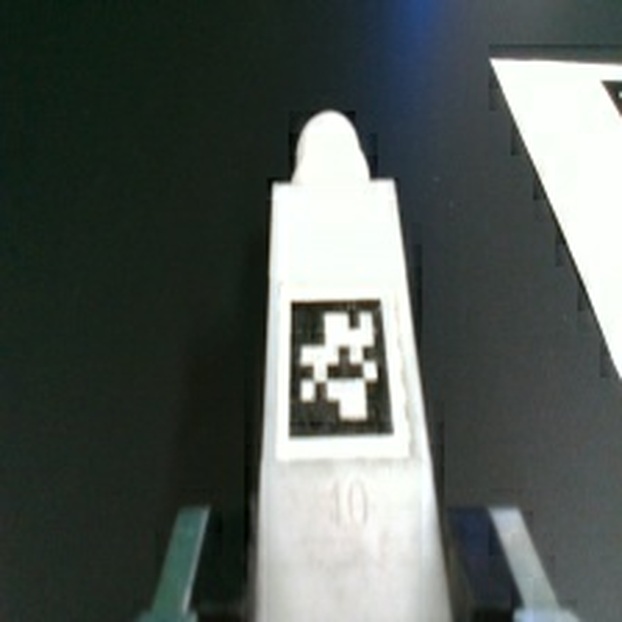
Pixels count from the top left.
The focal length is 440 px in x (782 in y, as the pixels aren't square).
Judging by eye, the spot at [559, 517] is 11 cm from the camera.
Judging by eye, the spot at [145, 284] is 13 cm from the camera.
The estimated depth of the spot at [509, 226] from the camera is 16 cm.
